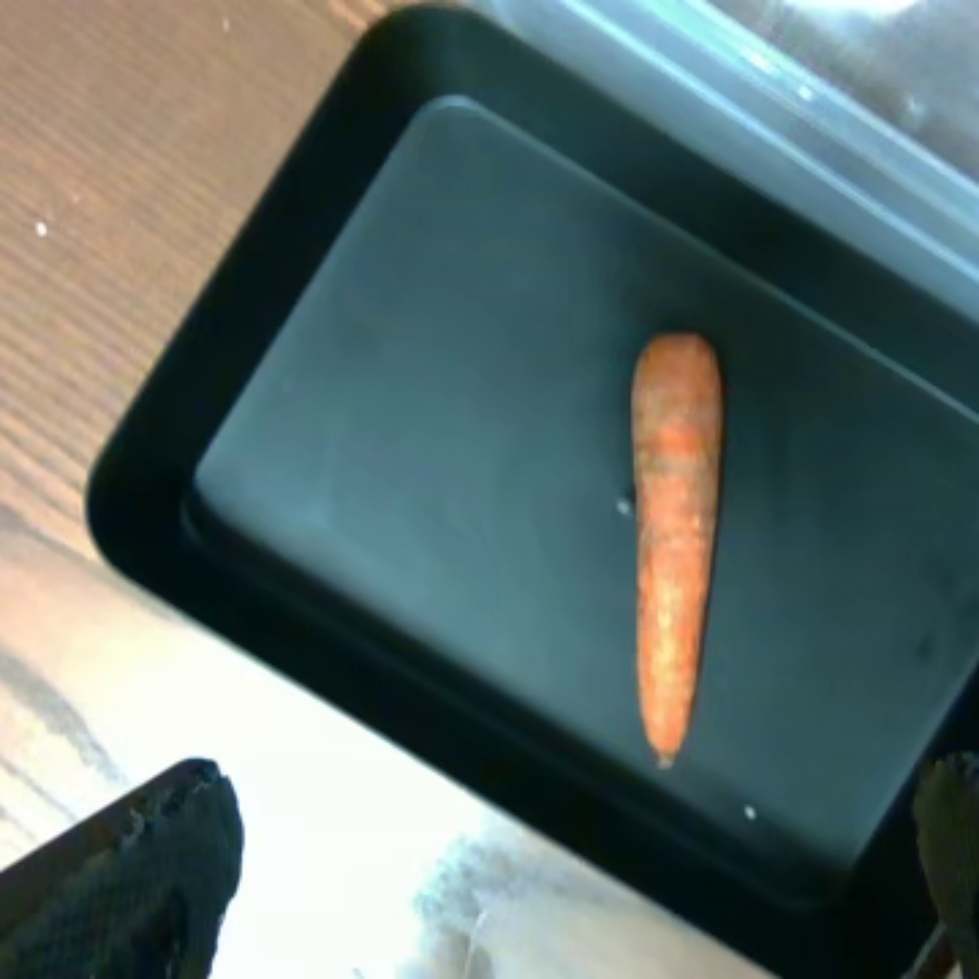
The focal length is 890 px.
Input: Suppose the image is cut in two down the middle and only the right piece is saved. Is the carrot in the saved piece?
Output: Yes.
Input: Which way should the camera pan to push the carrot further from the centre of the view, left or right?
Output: Left.
